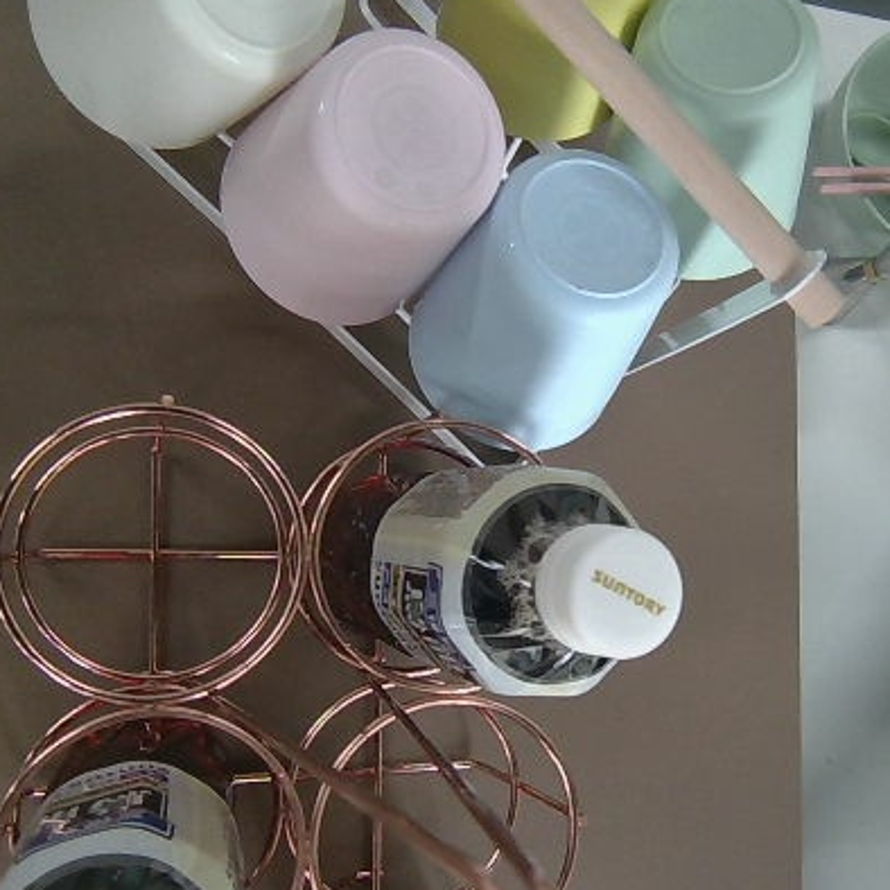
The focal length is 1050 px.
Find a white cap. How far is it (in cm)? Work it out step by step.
Position in the image: (608, 581)
Edges: (536, 591), (681, 591)
Span in pixels = 681 - 536 = 145 px
Actual span: about 3.3 cm
Depth = focal length * actual span / span in pixels = 1050 * 3.3 / 145 = 23.9 cm
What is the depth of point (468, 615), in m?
0.27
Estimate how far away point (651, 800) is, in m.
0.47
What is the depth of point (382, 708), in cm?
43.2
